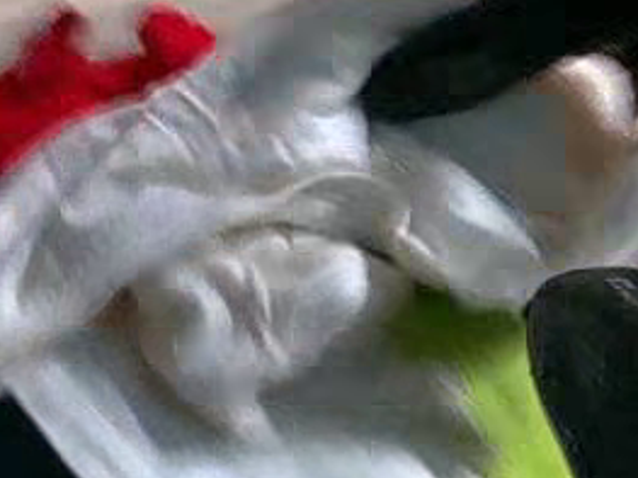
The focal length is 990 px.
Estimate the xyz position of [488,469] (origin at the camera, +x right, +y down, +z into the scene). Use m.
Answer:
(0.044, 0.061, 0.275)

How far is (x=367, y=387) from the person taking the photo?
282mm

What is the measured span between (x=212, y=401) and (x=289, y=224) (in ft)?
0.186

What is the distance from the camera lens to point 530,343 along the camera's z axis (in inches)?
4.20

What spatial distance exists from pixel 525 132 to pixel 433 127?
0.091ft

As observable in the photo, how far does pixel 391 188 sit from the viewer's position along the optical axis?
0.967 ft

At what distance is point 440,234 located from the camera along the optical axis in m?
0.293

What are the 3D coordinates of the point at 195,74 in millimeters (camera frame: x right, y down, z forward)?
(-38, -51, 301)

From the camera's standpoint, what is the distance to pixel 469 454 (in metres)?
0.276

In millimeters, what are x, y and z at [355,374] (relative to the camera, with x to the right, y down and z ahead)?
(9, 38, 283)

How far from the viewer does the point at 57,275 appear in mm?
255

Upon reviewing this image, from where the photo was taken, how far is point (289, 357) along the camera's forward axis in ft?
0.898

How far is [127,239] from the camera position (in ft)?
0.862

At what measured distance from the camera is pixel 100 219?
26.0 centimetres

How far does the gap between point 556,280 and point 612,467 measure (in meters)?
0.019

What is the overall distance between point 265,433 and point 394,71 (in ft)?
0.390

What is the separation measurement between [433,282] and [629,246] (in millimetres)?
61

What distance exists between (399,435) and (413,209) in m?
0.065
